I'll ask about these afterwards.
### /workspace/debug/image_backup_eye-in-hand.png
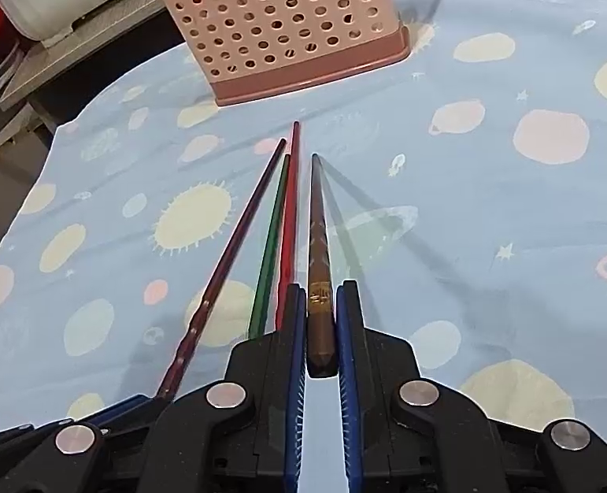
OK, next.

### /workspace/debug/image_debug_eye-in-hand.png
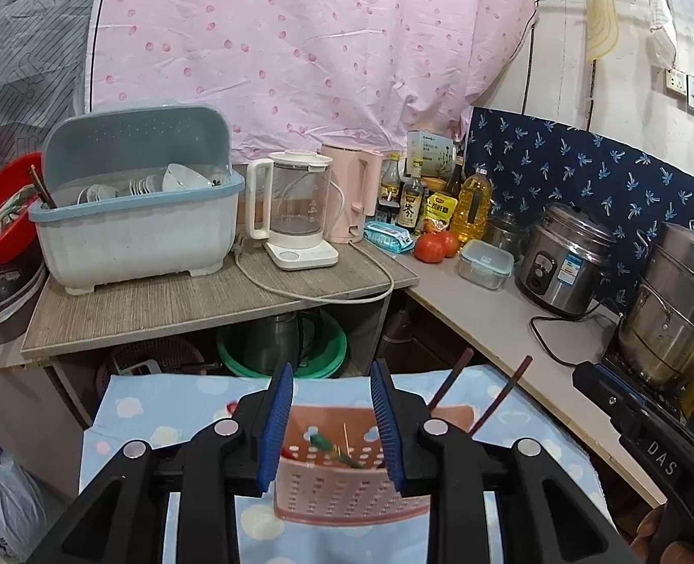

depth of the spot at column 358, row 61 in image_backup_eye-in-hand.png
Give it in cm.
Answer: About 37.9 cm.
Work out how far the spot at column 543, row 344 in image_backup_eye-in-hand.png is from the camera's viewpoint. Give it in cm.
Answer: About 18.6 cm.
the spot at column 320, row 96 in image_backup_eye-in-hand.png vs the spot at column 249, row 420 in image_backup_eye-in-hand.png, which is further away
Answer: The spot at column 320, row 96 in image_backup_eye-in-hand.png.
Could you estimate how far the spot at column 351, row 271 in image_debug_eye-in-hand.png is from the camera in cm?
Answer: About 66.9 cm.
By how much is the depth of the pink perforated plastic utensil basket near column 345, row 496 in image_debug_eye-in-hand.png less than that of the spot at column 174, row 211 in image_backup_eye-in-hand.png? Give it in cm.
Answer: 11.9 cm.
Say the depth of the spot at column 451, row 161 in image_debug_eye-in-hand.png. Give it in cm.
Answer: About 115.5 cm.
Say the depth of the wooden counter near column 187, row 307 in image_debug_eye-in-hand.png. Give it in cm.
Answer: About 46.6 cm.
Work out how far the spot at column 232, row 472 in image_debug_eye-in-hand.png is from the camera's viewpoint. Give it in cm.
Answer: About 6.3 cm.
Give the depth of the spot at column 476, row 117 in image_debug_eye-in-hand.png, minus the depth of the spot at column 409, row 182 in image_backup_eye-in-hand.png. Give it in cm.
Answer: 77.4 cm.
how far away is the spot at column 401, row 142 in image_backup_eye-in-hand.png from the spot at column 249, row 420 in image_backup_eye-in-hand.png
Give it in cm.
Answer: About 25.5 cm.
